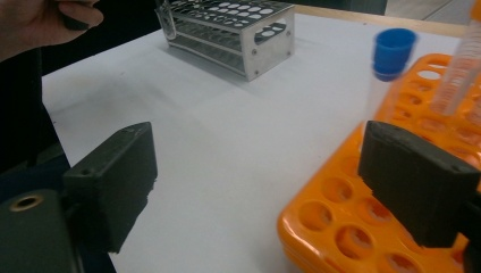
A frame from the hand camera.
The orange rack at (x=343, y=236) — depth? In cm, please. 13.1 cm
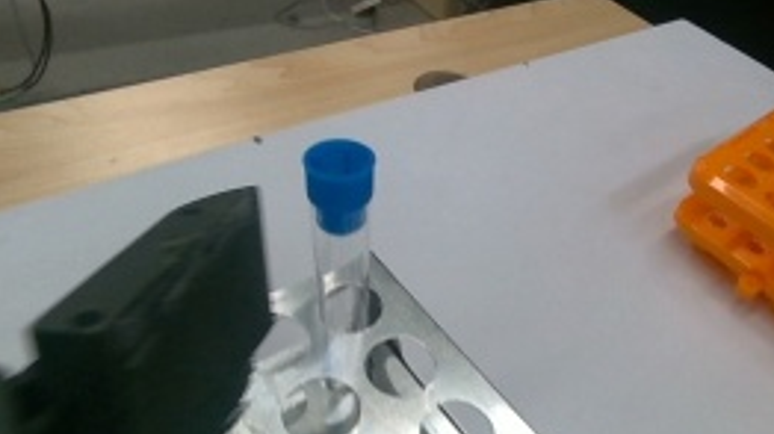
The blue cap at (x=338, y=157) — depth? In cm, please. 14.9 cm
